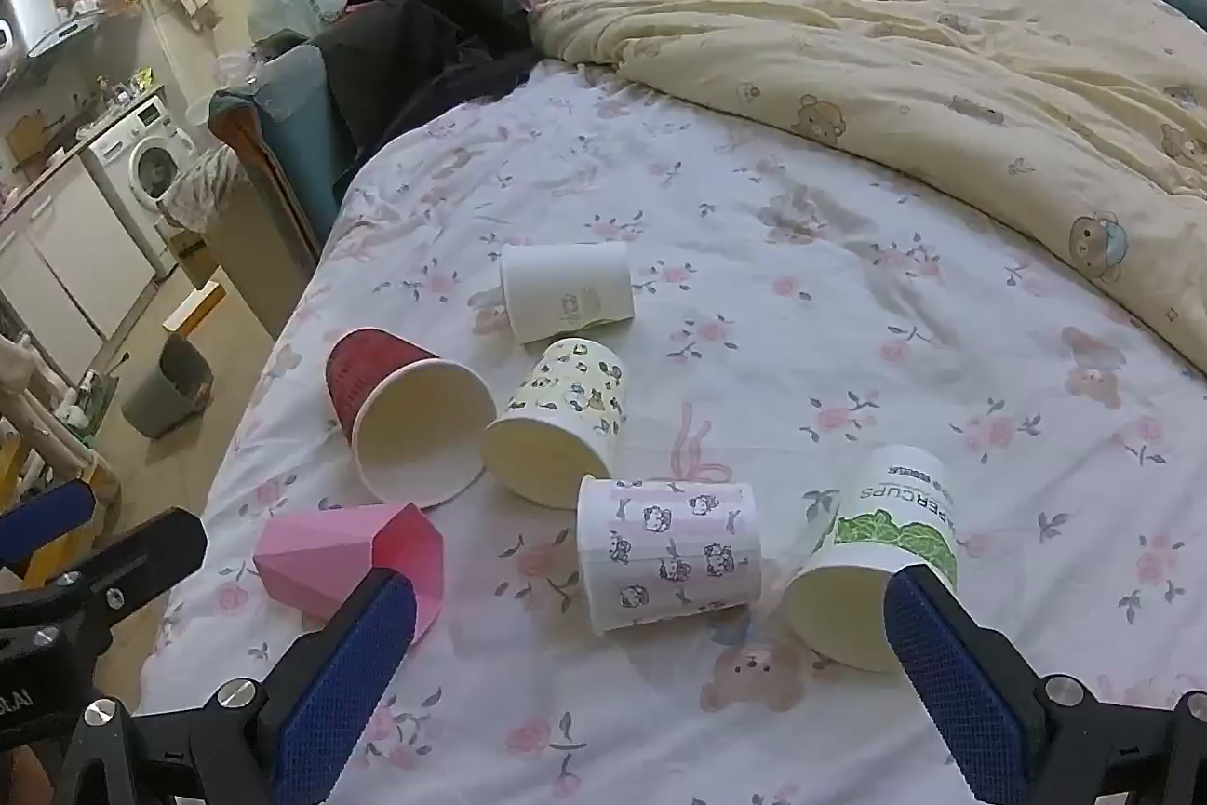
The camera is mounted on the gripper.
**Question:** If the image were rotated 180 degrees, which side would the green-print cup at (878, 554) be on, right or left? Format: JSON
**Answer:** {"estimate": "left"}

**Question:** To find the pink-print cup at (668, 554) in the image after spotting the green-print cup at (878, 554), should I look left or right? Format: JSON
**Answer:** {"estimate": "left"}

